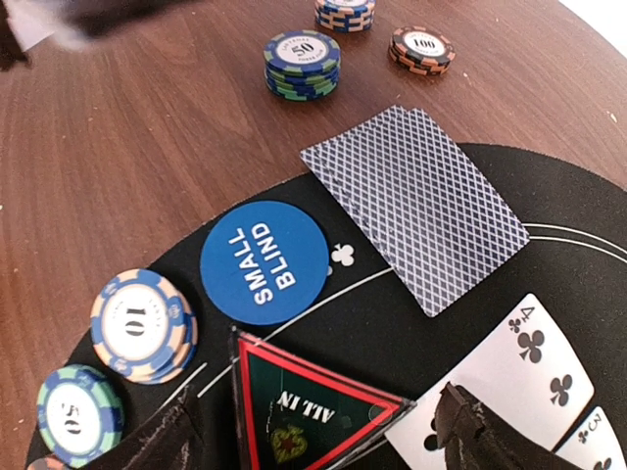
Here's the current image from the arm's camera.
**Where do I need to move, side to side and up and down, to be pointing at the blue button at pixel [265, 258] in cm?**
2 left, 3 up

**How far does the TCP still need to travel forward to reach the level of the blue button at pixel [265, 258] in cm?**
4

**What's the horizontal offset of the face card at pixel [525, 371] from the tool tip in this view in cm?**
8 right

**Give me the depth of the face card at pixel [525, 371]. (in cm)**
11

